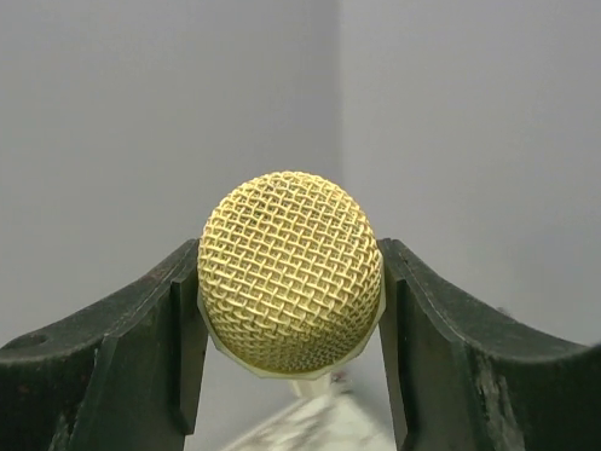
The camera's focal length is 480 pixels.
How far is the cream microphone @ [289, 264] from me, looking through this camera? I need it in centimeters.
About 11.5 cm from the camera.
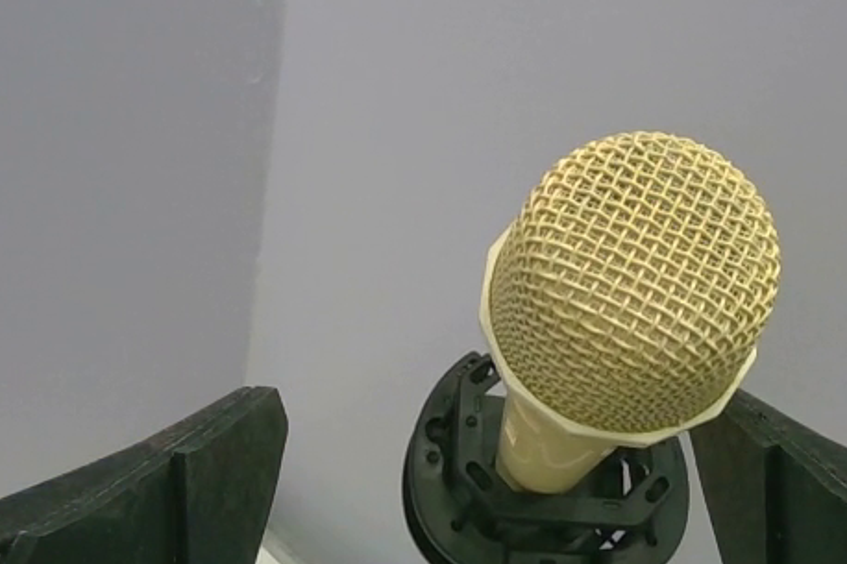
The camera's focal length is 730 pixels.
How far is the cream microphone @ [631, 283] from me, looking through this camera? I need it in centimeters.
About 9.8 cm from the camera.
